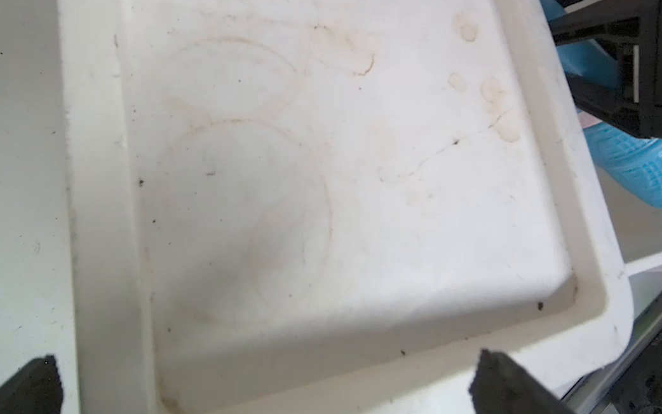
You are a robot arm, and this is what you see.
Query: What distance separates the point at <631, 32> from the camera in mm? Just the number.
Result: 199
Query: How long would a straight line from the point at <243, 198> to the point at <394, 275> be in mm? Just the number.
Result: 57
Query: Which one is closer up, the point at <428, 294> or the point at <87, 106>?
Result: point at <87, 106>
Query: What is the true 3D distance from the point at <631, 32> to the point at <173, 213> in mm? Just the number.
Result: 207
Query: Work out how far the point at <330, 355> is from the camera's viewpoint. (in mm) Just the number.
Result: 139
